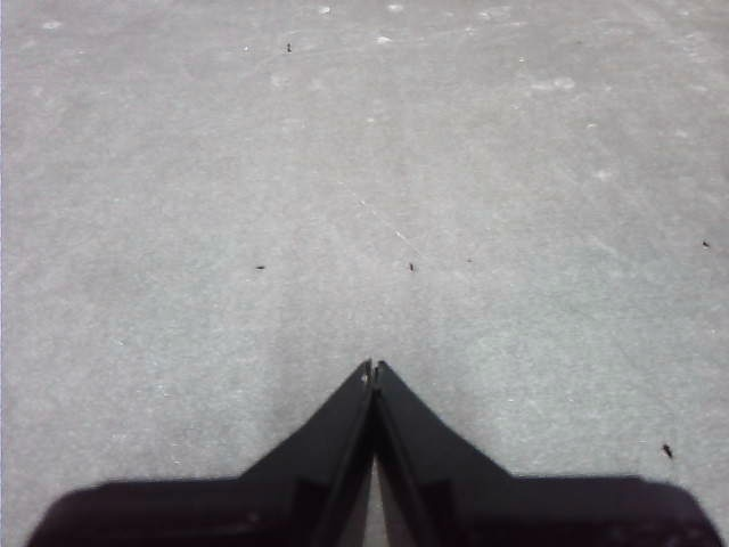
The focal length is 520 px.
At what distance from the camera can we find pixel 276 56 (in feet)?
1.306

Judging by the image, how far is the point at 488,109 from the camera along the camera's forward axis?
0.342 m

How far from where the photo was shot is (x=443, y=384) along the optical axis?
20.0 centimetres

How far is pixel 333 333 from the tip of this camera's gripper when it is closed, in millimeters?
86

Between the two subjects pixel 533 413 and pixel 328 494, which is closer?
pixel 328 494

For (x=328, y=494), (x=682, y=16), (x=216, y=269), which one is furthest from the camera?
(x=682, y=16)

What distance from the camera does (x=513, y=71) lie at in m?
0.379

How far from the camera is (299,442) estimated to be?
0.294 feet

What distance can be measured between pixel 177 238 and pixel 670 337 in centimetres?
22.9

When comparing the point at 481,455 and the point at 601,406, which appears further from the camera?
the point at 601,406

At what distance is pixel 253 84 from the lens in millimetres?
368

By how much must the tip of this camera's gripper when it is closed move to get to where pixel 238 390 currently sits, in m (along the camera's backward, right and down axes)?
(-0.067, -0.052, 0.018)

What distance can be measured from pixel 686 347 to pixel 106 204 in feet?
0.935

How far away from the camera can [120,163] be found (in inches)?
11.91

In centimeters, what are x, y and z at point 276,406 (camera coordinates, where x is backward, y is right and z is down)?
(-19.4, -3.6, 5.0)

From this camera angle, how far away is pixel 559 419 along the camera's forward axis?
19.0cm

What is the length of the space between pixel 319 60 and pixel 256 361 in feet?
0.887

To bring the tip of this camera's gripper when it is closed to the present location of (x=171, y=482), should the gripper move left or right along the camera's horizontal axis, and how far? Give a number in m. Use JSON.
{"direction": "left", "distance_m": 0.022}

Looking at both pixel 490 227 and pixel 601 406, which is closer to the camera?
pixel 601 406

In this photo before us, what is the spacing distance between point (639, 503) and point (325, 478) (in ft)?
0.140

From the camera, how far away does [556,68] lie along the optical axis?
382 mm

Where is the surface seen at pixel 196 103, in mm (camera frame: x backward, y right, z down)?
(-350, -119, -115)

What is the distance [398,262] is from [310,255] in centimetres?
4.2

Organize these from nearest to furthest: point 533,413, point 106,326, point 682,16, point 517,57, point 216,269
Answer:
1. point 533,413
2. point 106,326
3. point 216,269
4. point 517,57
5. point 682,16

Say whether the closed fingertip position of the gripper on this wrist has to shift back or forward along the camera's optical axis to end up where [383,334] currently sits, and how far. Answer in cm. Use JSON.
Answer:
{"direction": "forward", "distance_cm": 8.4}

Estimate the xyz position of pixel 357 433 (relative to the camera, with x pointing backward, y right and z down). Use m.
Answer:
(-0.097, -0.003, 0.030)

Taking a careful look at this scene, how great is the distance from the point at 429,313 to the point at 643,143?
19.1cm
